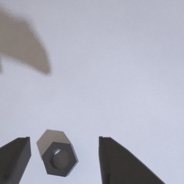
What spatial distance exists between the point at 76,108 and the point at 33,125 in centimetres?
4.3

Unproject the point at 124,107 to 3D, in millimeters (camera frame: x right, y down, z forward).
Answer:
(30, 14, 193)

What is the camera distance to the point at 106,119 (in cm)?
19.0

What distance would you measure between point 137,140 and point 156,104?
3.8 centimetres

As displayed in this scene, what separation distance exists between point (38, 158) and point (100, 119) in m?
0.065

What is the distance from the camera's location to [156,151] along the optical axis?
0.588 ft

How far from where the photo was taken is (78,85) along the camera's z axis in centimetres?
20.2

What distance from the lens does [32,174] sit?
0.178m

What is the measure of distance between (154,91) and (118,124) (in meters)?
0.046

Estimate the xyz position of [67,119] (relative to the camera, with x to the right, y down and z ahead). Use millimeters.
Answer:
(-22, 25, 192)

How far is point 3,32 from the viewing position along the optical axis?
0.226 metres

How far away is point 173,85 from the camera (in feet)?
0.645

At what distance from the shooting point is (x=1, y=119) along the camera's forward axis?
19.5cm

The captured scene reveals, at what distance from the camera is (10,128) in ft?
0.630

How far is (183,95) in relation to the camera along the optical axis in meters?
0.193

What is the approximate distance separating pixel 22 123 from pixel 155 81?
0.131 m

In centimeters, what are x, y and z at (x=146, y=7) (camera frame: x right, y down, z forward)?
(5.8, -9.1, 22.6)
